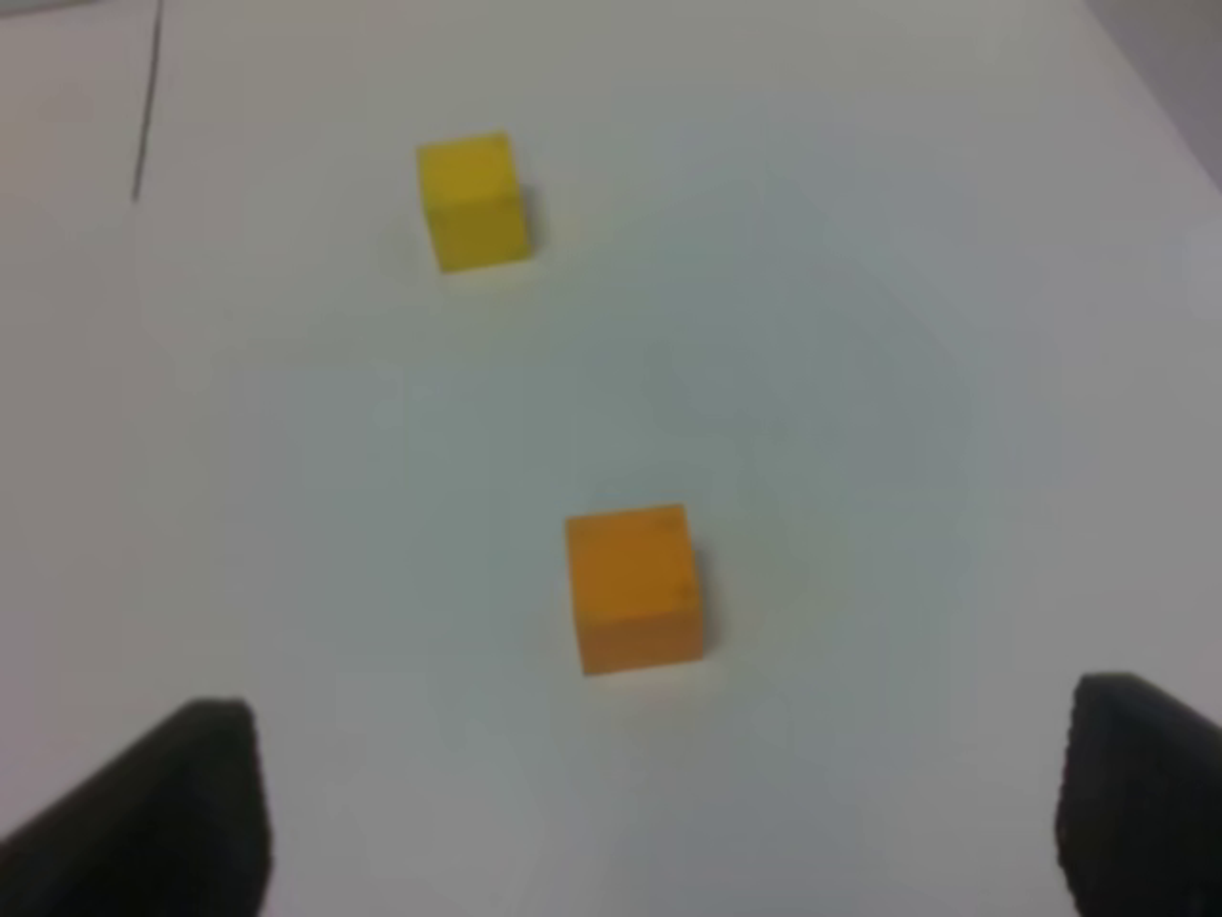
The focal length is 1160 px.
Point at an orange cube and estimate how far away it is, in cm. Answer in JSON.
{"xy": [634, 587], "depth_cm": 32.3}
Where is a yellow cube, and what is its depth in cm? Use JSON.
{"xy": [472, 201], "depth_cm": 42.0}
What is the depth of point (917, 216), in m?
0.451
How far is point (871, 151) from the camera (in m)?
0.475
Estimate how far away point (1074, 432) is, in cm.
38.7
